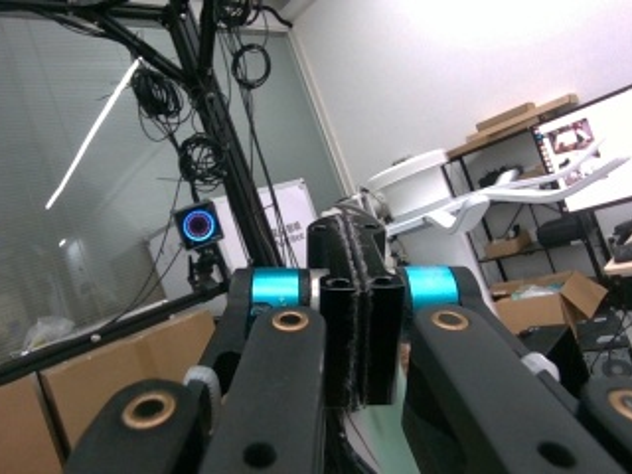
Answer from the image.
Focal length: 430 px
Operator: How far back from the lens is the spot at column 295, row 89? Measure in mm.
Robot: The spot at column 295, row 89 sits about 3765 millimeters away.
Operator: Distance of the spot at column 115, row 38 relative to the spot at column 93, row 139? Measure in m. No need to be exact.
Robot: My estimate is 1.54 meters.
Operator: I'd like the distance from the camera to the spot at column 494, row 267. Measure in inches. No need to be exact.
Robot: Estimated at 119 inches.
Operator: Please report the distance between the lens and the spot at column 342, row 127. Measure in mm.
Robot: Close to 3703 millimeters.
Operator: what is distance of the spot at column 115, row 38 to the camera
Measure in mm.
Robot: I'd estimate 1367 millimeters.
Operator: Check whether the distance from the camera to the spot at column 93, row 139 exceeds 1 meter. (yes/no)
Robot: Yes
